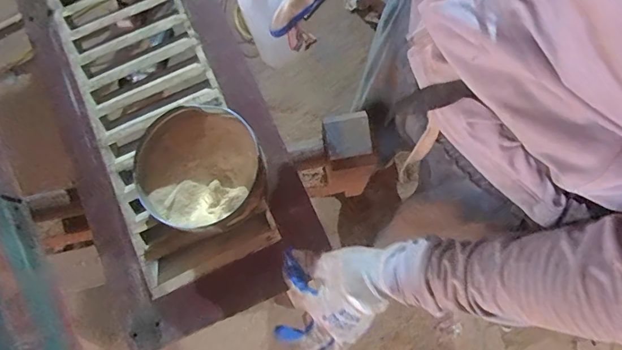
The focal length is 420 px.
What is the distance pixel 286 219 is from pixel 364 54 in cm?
100.5

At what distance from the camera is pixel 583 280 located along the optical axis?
27.9cm

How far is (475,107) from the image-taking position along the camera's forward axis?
0.329 meters

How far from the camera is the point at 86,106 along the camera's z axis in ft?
1.834

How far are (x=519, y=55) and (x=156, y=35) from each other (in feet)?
1.638

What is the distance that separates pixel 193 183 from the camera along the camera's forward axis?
0.520 meters

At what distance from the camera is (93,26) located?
0.604 m

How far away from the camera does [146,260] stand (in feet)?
1.709

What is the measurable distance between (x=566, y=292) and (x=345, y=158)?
1.052 feet

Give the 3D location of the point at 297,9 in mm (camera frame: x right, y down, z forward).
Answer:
(-13, -154, 389)

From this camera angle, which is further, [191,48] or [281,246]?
[191,48]

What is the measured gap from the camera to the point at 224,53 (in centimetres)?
58.1

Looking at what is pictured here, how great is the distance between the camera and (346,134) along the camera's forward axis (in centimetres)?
57.0

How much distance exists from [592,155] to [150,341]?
1.585 ft

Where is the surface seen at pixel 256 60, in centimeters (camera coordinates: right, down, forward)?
(-17.9, -37.7, 138.1)

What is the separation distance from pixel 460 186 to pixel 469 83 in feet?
0.411

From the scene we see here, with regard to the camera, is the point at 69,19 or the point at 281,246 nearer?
the point at 281,246

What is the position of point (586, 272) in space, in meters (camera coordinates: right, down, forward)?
(0.185, 0.065, 0.281)

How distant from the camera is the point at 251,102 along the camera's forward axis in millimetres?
568

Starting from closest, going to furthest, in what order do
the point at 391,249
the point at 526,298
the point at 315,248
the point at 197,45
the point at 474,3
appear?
the point at 474,3, the point at 526,298, the point at 391,249, the point at 315,248, the point at 197,45

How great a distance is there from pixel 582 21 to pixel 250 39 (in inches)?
49.50

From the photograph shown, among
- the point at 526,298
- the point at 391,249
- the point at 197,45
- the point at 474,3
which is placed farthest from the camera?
the point at 197,45

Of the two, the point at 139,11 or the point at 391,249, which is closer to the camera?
the point at 391,249
